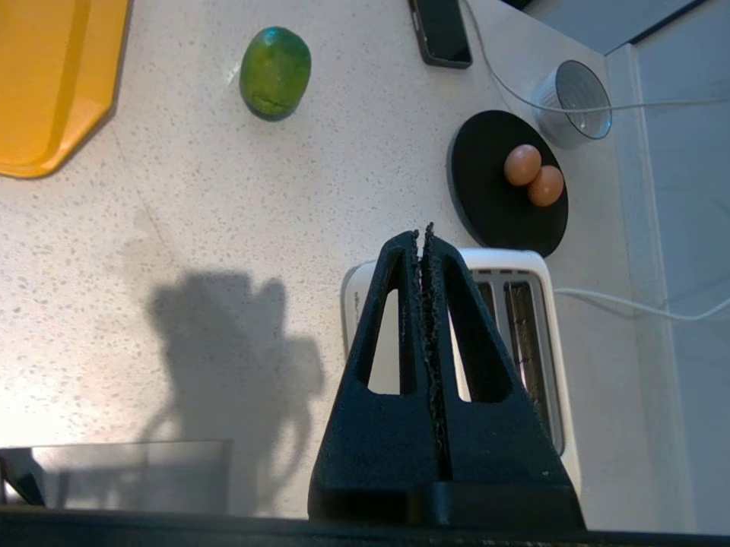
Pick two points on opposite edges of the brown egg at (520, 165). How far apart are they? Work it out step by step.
Physical size ~ 4.9 cm
Opposite edges: (507, 179), (537, 150)
Size in pixels = sqrt((537 - 507)**2 + (179 - 150)**2) = 42 px
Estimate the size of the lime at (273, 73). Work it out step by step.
Physical size ~ 7.8 cm
Opposite edges: (260, 116), (288, 30)
Size in pixels = sqrt((288 - 260)**2 + (116 - 30)**2) = 90 px
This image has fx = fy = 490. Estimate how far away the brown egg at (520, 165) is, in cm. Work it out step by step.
Distance = focal length * physical size / size in pixels = 490 * 4.9 / 42 = 57.2 cm
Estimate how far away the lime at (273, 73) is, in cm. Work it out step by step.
Distance = focal length * physical size / size in pixels = 490 * 7.8 / 90 = 42.5 cm
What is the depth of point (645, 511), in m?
0.57
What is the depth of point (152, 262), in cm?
39.6
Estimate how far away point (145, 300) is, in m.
0.39
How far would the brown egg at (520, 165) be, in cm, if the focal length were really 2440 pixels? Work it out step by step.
Distance = focal length * physical size / size in pixels = 2440 * 4.9 / 42 = 284.7 cm
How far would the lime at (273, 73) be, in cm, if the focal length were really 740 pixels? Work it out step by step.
Distance = focal length * physical size / size in pixels = 740 * 7.8 / 90 = 64.1 cm
